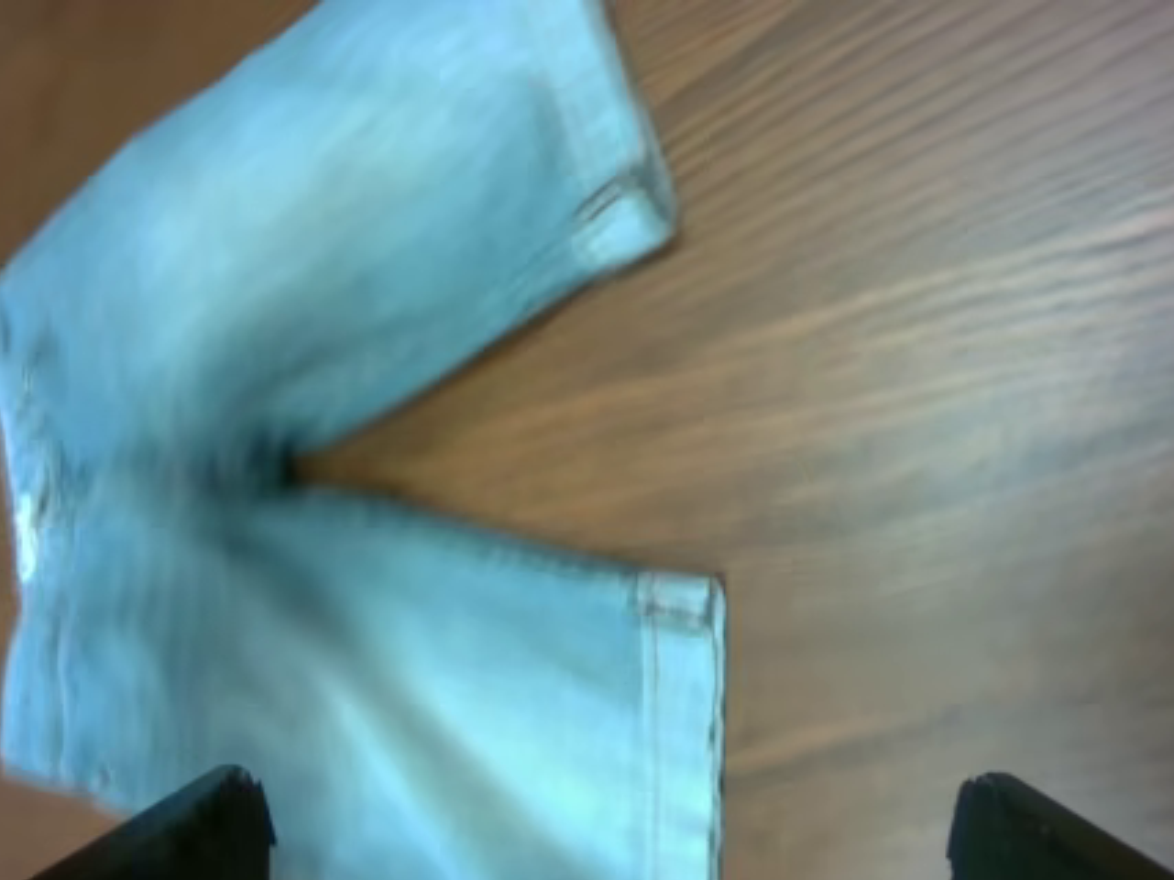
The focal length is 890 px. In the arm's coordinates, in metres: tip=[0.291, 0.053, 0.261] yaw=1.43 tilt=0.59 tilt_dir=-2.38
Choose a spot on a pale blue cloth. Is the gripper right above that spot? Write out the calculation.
Pale blue cloth: pixel (446, 675)
Where the gripper would land: (949, 538)
Gap right in the image: about -0.239 m
Gap up in the image: about -0.085 m
Image right, in the arm's axes = (cos(yaw), sin(yaw)) = (cos(1.43), sin(1.43)) = (0.140, 0.990)
Image up, in the arm's axes = (-sin(yaw), cos(yaw)) = (-0.990, 0.140)
Move = gap right * image right + gap up * image up = -0.239 * (0.140, 0.990) + (-0.085) * (-0.990, 0.140) = (0.051, -0.249) m
New position = tip + move = (0.291, 0.053) + (0.051, -0.249) = (0.342, -0.196) m
Distance to move = sqrt(0.051^2 + (-0.249)^2) = 0.254 m
Lined up (within 0.02 m)? 0.254 >= 0.02, so no
